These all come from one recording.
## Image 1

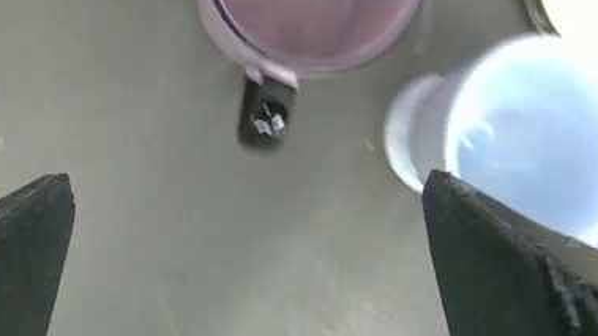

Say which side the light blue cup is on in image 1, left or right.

Right

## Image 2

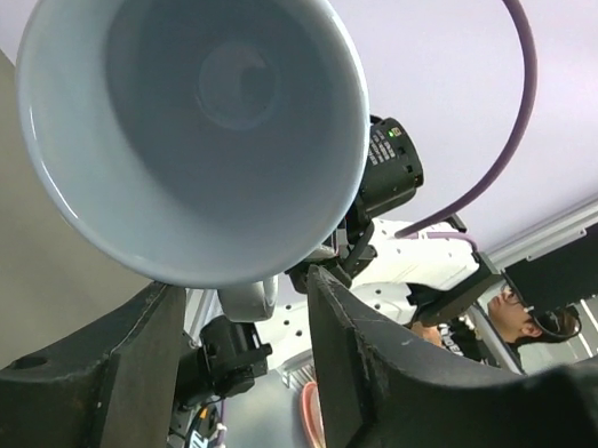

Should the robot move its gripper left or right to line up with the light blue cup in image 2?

Left

